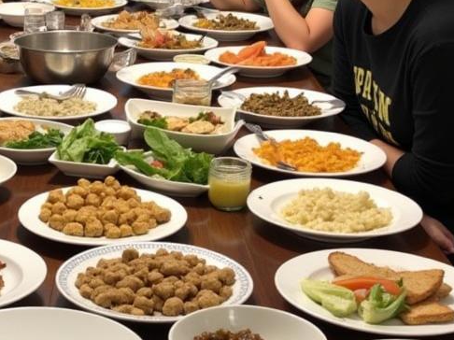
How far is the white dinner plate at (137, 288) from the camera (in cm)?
147.3
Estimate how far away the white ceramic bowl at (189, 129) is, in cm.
212.7
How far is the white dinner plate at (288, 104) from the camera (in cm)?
236.3
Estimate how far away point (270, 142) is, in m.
2.088
